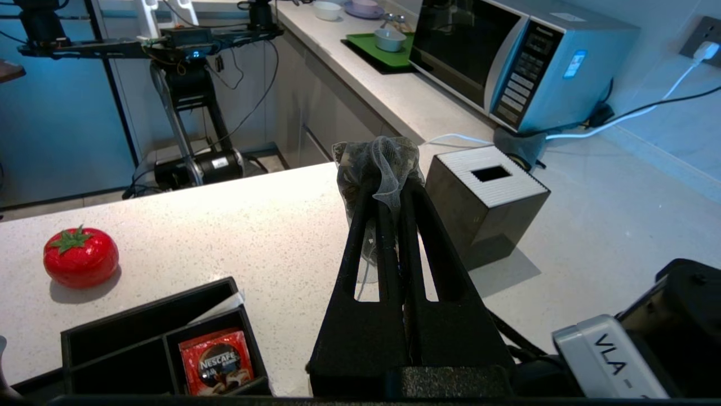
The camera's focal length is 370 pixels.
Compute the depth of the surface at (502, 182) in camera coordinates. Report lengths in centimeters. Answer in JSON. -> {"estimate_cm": 53.6}
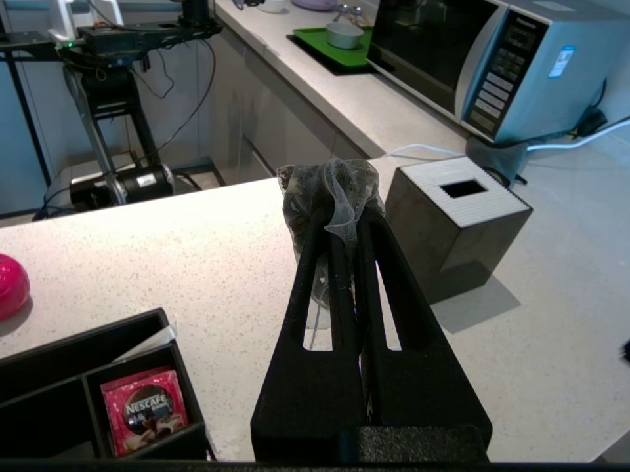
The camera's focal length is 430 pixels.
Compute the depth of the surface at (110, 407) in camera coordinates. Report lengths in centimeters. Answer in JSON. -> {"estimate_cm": 38.7}
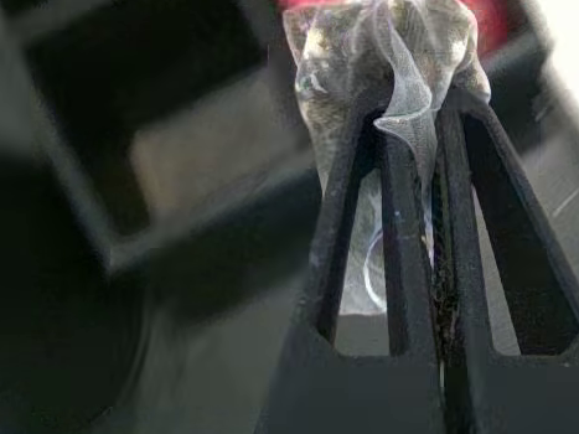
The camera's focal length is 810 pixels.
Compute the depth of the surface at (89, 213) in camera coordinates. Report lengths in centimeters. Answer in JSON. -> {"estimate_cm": 27.6}
